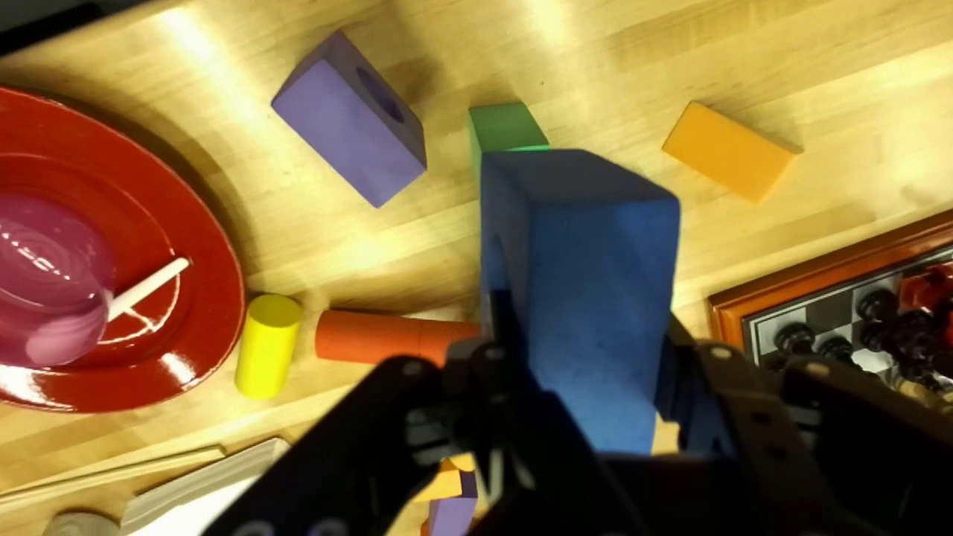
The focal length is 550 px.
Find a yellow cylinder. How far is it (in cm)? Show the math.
Pixel: (272, 318)
Edges: (256, 398), (278, 295)
Size in the image = sqrt((278 - 256)**2 + (398 - 295)**2) = 105 px
Physical size ~ 8.1 cm
Depth = focal length * physical size / size in the image = 550 * 8.1 / 105 = 42.4 cm
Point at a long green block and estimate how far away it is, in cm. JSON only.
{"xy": [504, 129], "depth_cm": 31.2}
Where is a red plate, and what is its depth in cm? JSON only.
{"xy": [74, 164], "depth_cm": 33.2}
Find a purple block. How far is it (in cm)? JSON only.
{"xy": [339, 105], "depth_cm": 26.4}
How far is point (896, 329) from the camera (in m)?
0.44
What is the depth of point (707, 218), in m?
0.42
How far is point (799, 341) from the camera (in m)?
0.46
